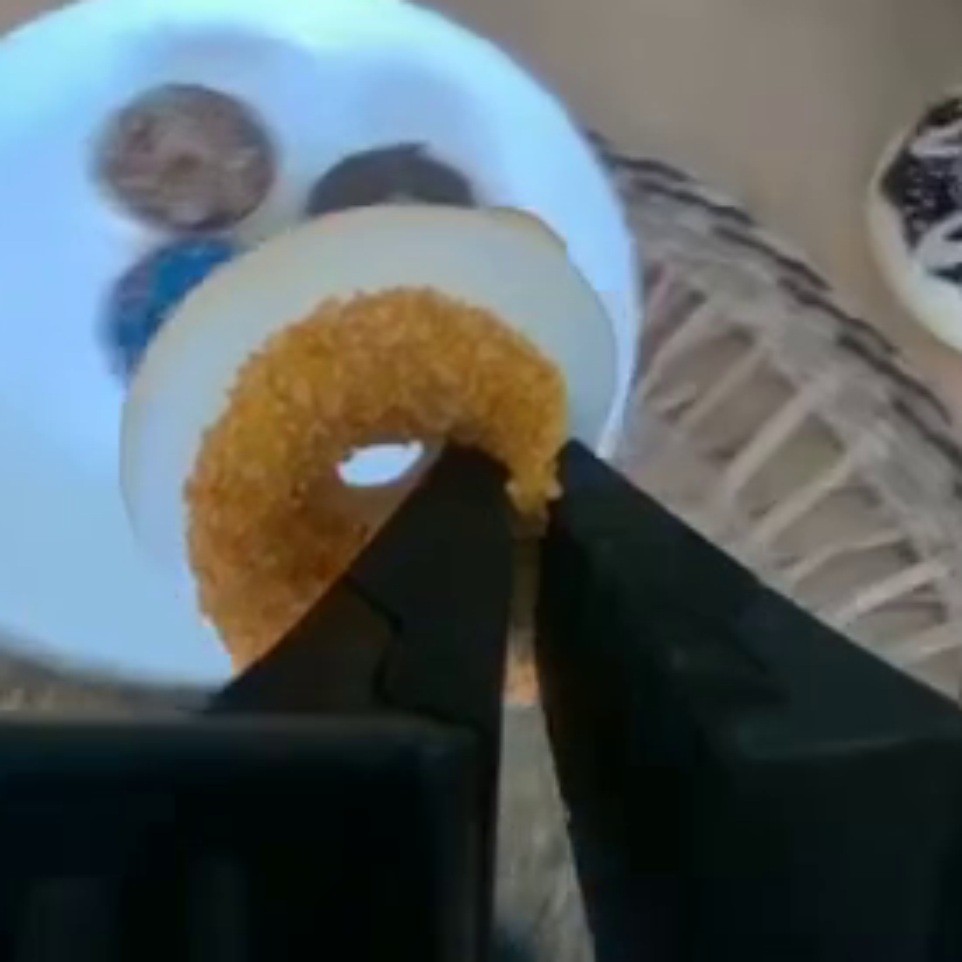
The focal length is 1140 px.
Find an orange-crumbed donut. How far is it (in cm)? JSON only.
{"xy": [393, 369], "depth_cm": 10.5}
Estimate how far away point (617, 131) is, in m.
0.337
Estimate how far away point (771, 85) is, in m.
0.348
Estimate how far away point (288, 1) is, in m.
0.321
